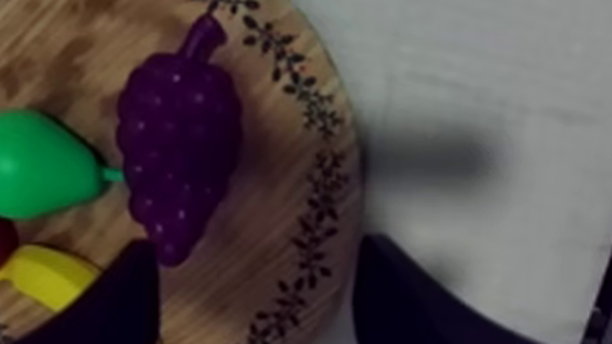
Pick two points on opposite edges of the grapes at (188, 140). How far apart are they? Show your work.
Actual size ≈ 6.5 cm
Endpoints: (122, 153), (242, 130)
Apparent size = √((242 − 122)² + (153 − 130)²) = 122 px
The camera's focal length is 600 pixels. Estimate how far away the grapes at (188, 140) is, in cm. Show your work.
Depth = focal length × actual size / apparent size = 600 × 6.5 / 122 = 32.0 cm
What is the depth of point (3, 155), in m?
0.320
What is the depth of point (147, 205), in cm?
32.2
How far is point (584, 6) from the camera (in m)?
0.307
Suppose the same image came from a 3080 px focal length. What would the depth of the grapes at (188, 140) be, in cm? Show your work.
Depth = focal length × actual size / apparent size = 3080 × 6.5 / 122 = 164.1 cm
